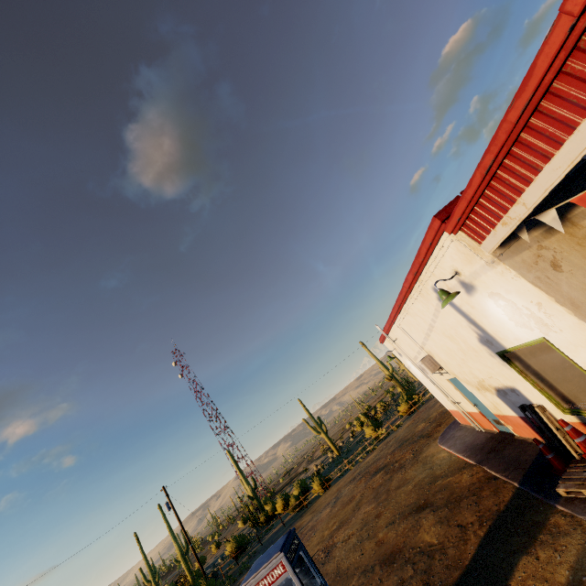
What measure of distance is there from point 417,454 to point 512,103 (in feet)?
50.6

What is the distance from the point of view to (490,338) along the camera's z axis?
622 centimetres

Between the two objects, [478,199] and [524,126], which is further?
[478,199]

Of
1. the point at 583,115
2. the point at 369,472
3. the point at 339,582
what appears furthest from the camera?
the point at 369,472

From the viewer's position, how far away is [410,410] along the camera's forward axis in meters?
24.8

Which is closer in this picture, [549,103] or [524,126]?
[549,103]

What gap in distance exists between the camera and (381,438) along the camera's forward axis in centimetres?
2488

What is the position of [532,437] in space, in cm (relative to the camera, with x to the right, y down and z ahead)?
(644, 388, 788)

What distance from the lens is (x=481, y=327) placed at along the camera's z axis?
6.22 meters

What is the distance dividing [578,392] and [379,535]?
8.41m

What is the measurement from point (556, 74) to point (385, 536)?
40.2 ft

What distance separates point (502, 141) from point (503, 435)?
989cm

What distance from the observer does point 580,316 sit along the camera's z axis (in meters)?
4.04

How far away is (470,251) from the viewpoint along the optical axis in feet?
15.9

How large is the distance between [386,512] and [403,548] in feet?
10.3

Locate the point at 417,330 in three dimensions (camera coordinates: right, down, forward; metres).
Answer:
(4.08, 1.25, 9.64)

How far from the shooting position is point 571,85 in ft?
8.11

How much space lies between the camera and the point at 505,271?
4527mm

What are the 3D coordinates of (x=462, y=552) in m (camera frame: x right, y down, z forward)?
(3.69, 5.64, 6.37)

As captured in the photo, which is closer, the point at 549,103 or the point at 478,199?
the point at 549,103

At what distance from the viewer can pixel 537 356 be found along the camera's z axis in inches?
214

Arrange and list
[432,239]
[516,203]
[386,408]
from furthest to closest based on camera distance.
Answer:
[386,408]
[432,239]
[516,203]

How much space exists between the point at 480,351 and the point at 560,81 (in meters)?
5.92
